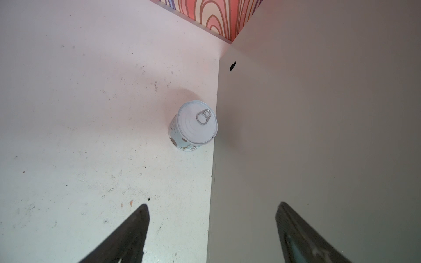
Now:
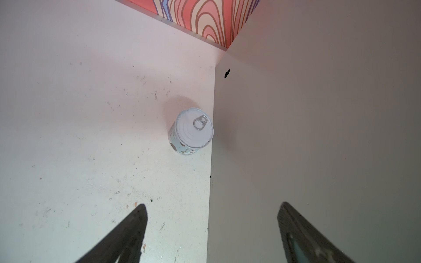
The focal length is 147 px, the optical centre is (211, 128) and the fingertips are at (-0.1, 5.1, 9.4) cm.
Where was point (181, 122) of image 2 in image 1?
[183, 116]
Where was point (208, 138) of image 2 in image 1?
[212, 134]
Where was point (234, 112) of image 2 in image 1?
[241, 107]
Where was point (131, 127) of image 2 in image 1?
[128, 119]
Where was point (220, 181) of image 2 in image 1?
[222, 180]
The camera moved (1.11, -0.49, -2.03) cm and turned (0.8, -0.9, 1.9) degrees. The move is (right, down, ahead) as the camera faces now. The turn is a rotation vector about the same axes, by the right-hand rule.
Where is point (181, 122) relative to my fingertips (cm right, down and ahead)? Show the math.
Same point in image 1: (183, 116)
Lens distortion: small
With the camera's turn undone = (183, 116) rotated by (-0.8, 0.9, -1.9) degrees = (185, 119)
Parallax in x = 185 - 181 = 4 px, too small to triangulate
Depth by eye ≈ 26.4 cm
Right of the camera = (x - centre x) * depth / focal length = (181 - 211) * 26.4 / 147 = -5.4 cm
Down from the camera = (y - centre y) * depth / focal length = (122 - 128) * 26.4 / 147 = -1.1 cm
From the fingertips = (right, down, depth) - fingertips = (-5.4, -1.1, 26.4) - (-0.1, 5.1, 9.4) = (-5.3, -6.2, 17.0) cm
Between the fingers? no
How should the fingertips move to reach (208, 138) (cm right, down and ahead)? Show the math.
Same point in image 1: (212, 134)
Lens distortion: small
With the camera's turn undone = (212, 134) rotated by (-0.8, 0.9, -1.9) degrees = (215, 136)
Parallax in x = 215 - 208 = 7 px, too small to triangulate
Depth by eye ≈ 27.7 cm
Right of the camera ≈ -0.5 cm
Down from the camera ≈ 1.7 cm
From the fingertips = (right, down, depth) - fingertips = (-0.5, 1.7, 27.7) - (-0.1, 5.1, 9.4) = (-0.4, -3.4, 18.3) cm
Between the fingers? no
